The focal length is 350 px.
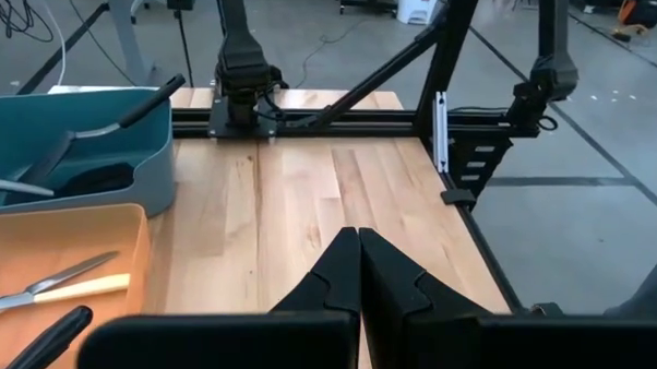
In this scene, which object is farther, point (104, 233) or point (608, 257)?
point (608, 257)

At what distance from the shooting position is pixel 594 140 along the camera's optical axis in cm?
244.1

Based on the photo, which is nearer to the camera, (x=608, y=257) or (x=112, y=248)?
(x=112, y=248)

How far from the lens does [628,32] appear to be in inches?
160.66

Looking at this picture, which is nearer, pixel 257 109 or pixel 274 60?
pixel 257 109

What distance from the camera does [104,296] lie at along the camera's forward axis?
425 mm

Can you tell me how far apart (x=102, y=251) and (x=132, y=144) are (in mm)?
196

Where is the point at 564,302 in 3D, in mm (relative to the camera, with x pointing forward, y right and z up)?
(1476, 992, -498)

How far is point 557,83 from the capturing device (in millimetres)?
677

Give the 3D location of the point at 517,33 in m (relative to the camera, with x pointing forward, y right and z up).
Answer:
(3.799, 2.042, 1.632)

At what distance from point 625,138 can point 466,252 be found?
2766 mm

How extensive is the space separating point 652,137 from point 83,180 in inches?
133.68

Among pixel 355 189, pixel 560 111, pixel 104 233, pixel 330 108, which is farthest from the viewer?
pixel 560 111

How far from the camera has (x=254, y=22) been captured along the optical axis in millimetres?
3316

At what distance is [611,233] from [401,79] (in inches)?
67.87

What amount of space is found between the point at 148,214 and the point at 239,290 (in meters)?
0.178

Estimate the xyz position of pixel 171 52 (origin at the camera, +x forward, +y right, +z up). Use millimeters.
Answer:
(2707, -1212, 1017)

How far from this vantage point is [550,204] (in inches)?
75.14

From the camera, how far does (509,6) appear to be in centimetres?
443.5

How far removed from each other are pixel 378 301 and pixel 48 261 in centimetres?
53.5

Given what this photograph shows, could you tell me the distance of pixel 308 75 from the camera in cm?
268.2

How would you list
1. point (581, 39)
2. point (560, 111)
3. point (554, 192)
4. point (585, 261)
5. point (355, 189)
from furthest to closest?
point (581, 39), point (560, 111), point (554, 192), point (585, 261), point (355, 189)

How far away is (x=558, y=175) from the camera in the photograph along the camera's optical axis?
2.108 metres
